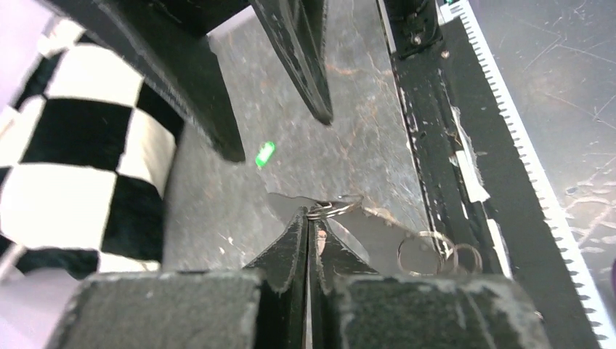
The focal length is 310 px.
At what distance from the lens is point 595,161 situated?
0.318 metres

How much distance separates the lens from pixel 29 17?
28.95 inches

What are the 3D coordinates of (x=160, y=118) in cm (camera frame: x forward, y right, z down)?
(69.3, -33.7, -12.5)

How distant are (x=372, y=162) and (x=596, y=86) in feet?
0.872

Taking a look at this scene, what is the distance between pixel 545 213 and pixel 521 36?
0.789 ft

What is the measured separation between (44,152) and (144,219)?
20.3 cm

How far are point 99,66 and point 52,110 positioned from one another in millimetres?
131

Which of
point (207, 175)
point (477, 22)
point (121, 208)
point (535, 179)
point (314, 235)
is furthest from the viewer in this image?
point (207, 175)

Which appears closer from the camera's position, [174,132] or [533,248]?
[533,248]

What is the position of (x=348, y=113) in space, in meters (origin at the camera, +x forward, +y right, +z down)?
(0.517, 0.058, -0.103)

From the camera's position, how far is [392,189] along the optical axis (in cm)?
42.6

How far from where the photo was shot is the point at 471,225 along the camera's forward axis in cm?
35.7

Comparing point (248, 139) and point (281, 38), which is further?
point (248, 139)

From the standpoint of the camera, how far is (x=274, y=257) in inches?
3.47

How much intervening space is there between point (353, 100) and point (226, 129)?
1.324ft

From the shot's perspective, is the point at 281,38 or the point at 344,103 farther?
the point at 344,103

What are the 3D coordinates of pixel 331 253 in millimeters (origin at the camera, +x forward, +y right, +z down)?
(90, 5, 22)

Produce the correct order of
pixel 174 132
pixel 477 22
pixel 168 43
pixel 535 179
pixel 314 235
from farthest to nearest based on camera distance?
pixel 174 132, pixel 477 22, pixel 535 179, pixel 168 43, pixel 314 235

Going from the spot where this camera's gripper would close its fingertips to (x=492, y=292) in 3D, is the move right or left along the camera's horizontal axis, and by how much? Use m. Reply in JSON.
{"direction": "right", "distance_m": 0.021}

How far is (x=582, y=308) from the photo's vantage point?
28.2 centimetres

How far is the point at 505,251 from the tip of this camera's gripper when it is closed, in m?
0.280

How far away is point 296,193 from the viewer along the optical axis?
509 mm

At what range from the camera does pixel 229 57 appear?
0.787 metres

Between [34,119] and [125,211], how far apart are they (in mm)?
245

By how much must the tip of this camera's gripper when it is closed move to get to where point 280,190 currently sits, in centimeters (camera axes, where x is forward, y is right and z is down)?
(38.1, -5.2, 0.7)

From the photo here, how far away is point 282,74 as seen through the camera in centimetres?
64.7

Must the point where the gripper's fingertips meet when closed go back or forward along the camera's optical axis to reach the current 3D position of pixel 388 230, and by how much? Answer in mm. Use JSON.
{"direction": "forward", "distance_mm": 258}
